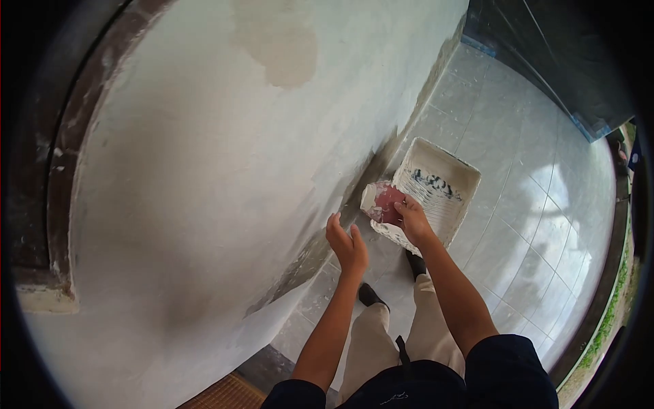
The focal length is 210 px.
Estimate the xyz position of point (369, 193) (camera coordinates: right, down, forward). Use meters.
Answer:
(0.104, -0.041, 0.502)

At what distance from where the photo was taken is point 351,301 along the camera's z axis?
38.9 centimetres

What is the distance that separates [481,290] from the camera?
3.024 feet

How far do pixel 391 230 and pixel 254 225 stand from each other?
0.488 meters

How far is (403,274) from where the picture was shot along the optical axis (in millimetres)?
1072

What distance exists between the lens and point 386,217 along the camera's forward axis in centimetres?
48.6

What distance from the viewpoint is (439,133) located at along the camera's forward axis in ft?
3.607

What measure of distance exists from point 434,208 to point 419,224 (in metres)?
0.311

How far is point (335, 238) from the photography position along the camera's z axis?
465 millimetres

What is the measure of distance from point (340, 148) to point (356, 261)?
24.7cm

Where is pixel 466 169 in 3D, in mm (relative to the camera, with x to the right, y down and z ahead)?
(493, -140, 605)

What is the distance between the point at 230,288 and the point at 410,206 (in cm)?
43.2

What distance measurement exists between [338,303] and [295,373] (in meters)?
0.165

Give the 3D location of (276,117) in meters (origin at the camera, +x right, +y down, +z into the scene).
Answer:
(-0.060, -0.111, 0.230)

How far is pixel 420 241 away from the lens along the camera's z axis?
1.337 feet

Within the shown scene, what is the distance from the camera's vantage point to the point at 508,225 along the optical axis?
0.916 meters

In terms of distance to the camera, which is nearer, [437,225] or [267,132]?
[267,132]

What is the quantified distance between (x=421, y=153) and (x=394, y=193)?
0.329 meters

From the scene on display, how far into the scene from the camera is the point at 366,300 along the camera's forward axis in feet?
3.658
